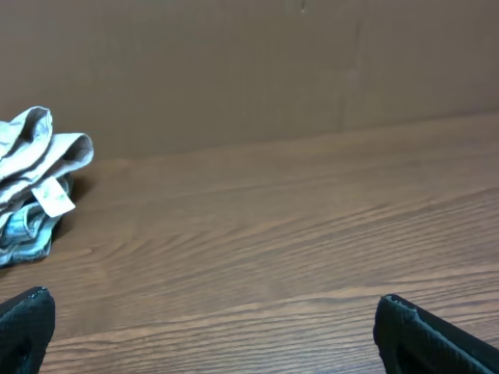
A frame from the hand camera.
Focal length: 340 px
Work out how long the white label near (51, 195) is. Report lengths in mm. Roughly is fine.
46 mm
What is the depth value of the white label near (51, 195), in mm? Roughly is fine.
403 mm
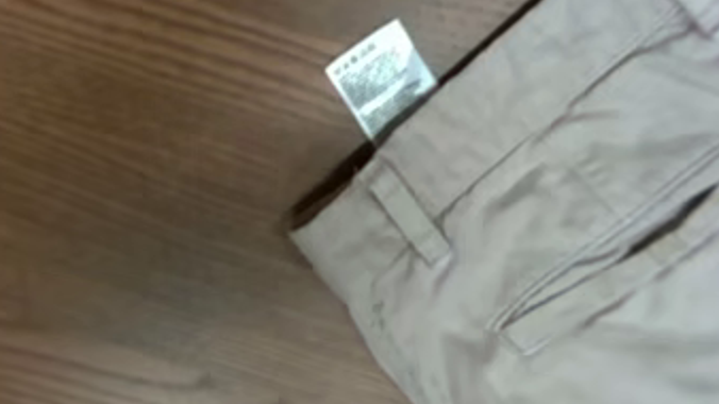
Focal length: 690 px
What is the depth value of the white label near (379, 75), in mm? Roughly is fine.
292 mm
